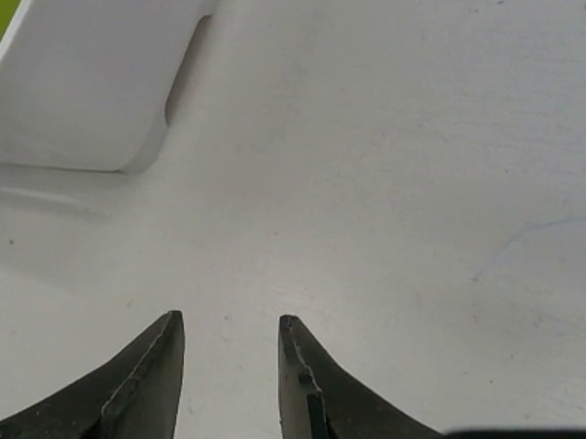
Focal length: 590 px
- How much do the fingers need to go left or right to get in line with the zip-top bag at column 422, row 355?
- No zip-top bag in view, so I can't say.
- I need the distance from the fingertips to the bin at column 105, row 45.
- 35.4 cm
